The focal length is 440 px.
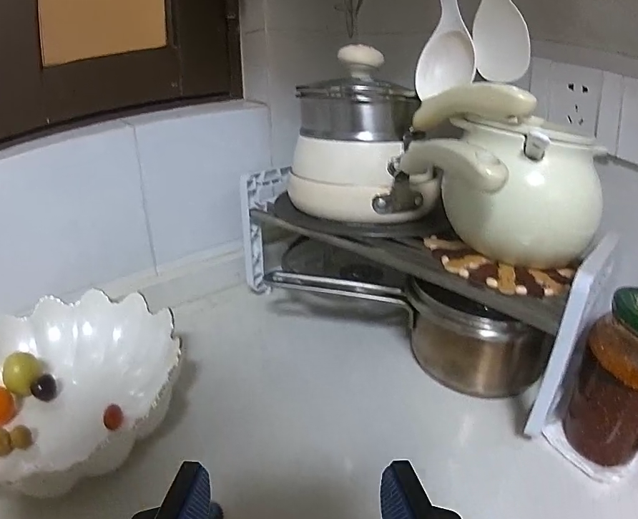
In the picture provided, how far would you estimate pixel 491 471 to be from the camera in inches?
12.68

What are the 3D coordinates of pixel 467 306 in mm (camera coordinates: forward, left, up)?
(383, -135, -39)

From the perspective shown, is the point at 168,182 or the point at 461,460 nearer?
the point at 461,460

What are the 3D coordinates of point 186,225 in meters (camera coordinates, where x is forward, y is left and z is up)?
(0.567, 0.174, 0.049)

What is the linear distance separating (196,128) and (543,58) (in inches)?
16.58

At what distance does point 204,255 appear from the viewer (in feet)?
1.957

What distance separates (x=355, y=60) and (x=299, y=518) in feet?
1.444

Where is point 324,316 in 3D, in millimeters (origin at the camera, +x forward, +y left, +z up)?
(553, -7, -71)

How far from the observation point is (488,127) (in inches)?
13.73

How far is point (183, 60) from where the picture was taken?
553 mm

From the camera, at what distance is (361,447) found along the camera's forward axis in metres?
0.353

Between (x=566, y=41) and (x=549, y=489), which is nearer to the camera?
(x=549, y=489)

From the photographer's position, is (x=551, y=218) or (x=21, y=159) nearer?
(x=551, y=218)

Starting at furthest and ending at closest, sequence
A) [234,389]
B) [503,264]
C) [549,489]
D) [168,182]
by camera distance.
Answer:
[168,182]
[234,389]
[503,264]
[549,489]

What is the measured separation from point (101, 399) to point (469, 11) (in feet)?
1.798

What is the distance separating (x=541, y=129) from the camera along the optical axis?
0.315 meters

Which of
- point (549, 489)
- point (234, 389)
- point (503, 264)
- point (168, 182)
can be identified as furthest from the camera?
point (168, 182)

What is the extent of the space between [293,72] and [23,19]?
37.2 centimetres

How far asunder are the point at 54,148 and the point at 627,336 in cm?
58.9

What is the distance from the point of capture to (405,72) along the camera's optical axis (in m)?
0.476

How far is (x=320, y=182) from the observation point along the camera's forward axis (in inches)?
18.02

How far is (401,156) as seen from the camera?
0.440 metres

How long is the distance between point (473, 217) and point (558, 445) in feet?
0.729
